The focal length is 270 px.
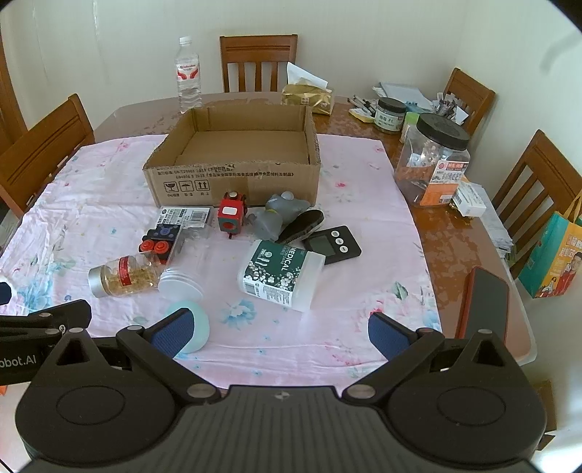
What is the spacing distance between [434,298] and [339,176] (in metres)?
0.26

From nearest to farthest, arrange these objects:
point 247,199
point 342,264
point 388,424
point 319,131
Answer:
point 388,424, point 342,264, point 247,199, point 319,131

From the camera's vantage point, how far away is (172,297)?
0.932ft

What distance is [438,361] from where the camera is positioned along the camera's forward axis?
0.08 m

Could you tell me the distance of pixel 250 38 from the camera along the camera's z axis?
1.03m

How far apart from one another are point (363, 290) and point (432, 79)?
155.5 cm

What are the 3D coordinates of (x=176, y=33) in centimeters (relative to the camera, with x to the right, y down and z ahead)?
(-54.9, -112.6, 99.2)

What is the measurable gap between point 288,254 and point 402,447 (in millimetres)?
259

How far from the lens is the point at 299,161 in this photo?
45.8 centimetres

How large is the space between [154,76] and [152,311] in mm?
1485

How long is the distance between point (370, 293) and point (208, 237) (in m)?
0.23

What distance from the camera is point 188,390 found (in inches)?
2.18

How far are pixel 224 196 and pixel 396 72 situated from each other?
142.9 centimetres

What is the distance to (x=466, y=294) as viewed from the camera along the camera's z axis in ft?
1.02

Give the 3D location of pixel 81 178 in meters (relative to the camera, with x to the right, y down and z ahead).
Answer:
(-0.432, -0.154, 0.453)

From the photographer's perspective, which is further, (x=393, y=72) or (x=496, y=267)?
(x=393, y=72)

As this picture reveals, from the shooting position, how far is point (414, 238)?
369 mm

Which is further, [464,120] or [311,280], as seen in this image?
[464,120]

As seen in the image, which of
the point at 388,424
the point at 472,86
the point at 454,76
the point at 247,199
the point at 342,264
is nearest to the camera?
the point at 388,424

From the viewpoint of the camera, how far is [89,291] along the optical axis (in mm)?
297

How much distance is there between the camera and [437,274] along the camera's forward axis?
1.088ft

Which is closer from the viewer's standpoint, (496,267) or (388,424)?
(388,424)

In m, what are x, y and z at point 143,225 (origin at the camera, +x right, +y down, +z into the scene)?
(-0.211, -0.037, 0.373)
